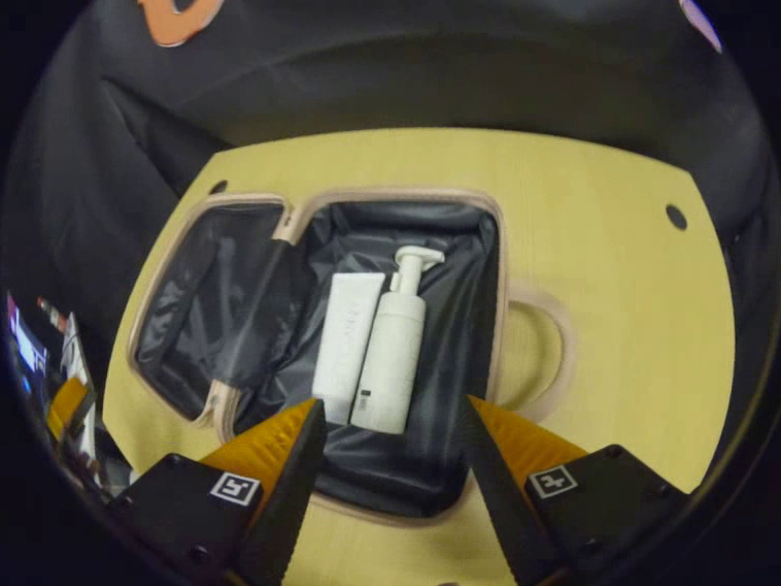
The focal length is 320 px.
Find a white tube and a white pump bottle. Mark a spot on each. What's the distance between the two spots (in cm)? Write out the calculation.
White tube: pixel (353, 291), depth ≈ 31.2 cm
White pump bottle: pixel (381, 404), depth ≈ 22.5 cm
Offset in the image plane ≈ 9.6 cm
Depth offset = 31.2 − 22.5 = 8.7 cm
Distance = √(offset in the image plane² + depth offset²) = √(9.6² + 8.7²) = 13.0 cm
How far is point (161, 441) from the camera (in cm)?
27.9
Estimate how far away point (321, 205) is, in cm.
36.0
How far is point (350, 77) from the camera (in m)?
0.442
